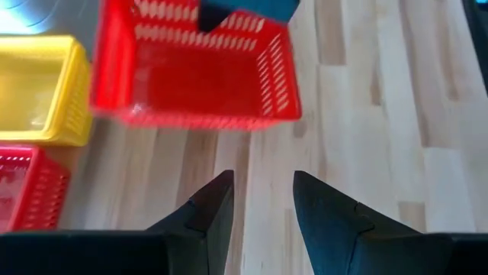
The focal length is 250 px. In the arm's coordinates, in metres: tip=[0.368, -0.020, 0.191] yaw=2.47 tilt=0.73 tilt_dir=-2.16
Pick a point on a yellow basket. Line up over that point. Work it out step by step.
Yellow basket: pixel (44, 65)
Going straight down, the gripper lands at: (267, 217)
Error right in the picture ≈ -0.266 m
Error up in the picture ≈ 0.171 m
Picture right, in the arm's axes = (cos(yaw), sin(yaw)) = (cos(2.47), sin(2.47)) = (-0.783, 0.622)
Picture up, in the arm's axes = (-sin(yaw), cos(yaw)) = (-0.622, -0.783)
Move = error right × picture right + error up × picture up = -0.266 × (-0.783, 0.622) + 0.171 × (-0.622, -0.783) = (0.102, -0.299) m
Goal = tip + move = (0.368, -0.020) + (0.102, -0.299) = (0.470, -0.319) m
Distance to move = √(0.102² + (-0.299)²) = 0.316 m
Lined up to begin with (within 0.02 m)? 0.316 ≥ 0.02, so no
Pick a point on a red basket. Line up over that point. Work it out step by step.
Red basket: pixel (34, 179)
Going straight down, the gripper lands at: (267, 217)
Error right in the picture ≈ -0.214 m
Error up in the picture ≈ 0.027 m
Picture right, in the arm's axes = (cos(yaw), sin(yaw)) = (cos(2.47), sin(2.47)) = (-0.783, 0.622)
Picture up, in the arm's axes = (-sin(yaw), cos(yaw)) = (-0.622, -0.783)
Move = error right × picture right + error up × picture up = -0.214 × (-0.783, 0.622) + 0.027 × (-0.622, -0.783) = (0.151, -0.154) m
Goal = tip + move = (0.368, -0.020) + (0.151, -0.154) = (0.519, -0.174) m
Distance to move = √(0.151² + (-0.154)²) = 0.216 m
Lined up to begin with (within 0.02 m)? 0.216 ≥ 0.02, so no
